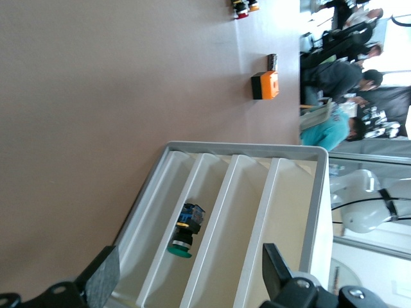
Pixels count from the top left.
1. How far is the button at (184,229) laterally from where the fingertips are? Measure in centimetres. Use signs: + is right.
-2.5
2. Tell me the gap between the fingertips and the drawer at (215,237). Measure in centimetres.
19.3
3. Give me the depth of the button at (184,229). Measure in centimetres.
37.9
